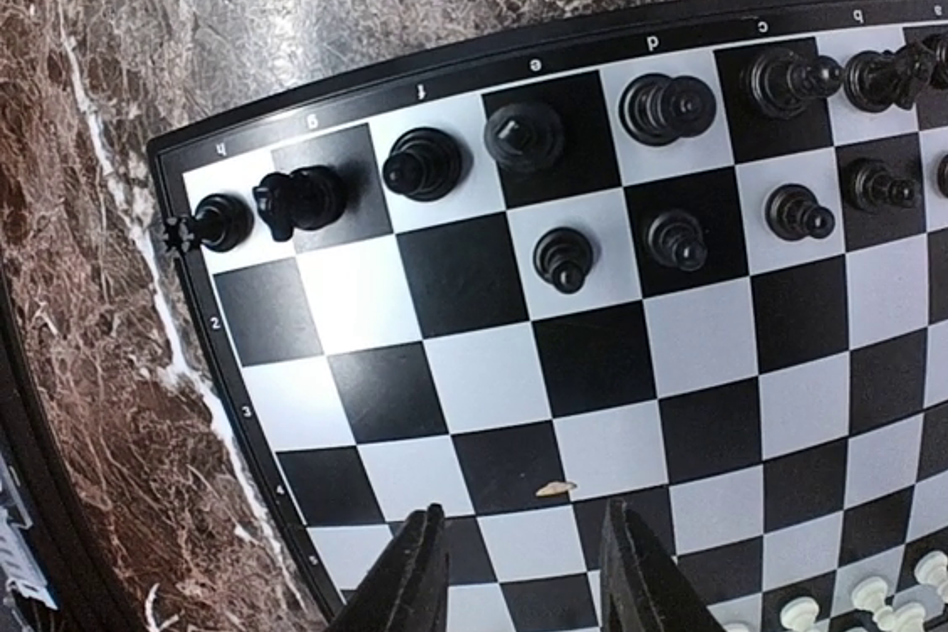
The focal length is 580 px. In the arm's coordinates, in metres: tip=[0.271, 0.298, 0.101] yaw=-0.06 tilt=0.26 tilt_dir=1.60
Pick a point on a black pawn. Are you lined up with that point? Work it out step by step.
Black pawn: at (562, 251)
Spot straight below the gripper: (530, 379)
Error right in the picture ≈ 0.009 m
Error up in the picture ≈ 0.041 m
Picture right, in the arm's axes = (cos(yaw), sin(yaw)) = (cos(-0.06), sin(-0.06)) = (0.998, -0.060)
Picture up, in the arm's axes = (-sin(yaw), cos(yaw)) = (0.060, 0.998)
Move = error right × picture right + error up × picture up = 0.009 × (0.998, -0.060) + 0.041 × (0.060, 0.998) = (0.011, 0.040) m
Target = tip + move = (0.271, 0.298) + (0.011, 0.040) = (0.282, 0.338) m
Distance to move = √(0.011² + 0.040²) = 0.041 m
Lined up (within 0.02 m)? 0.041 ≥ 0.02, so no
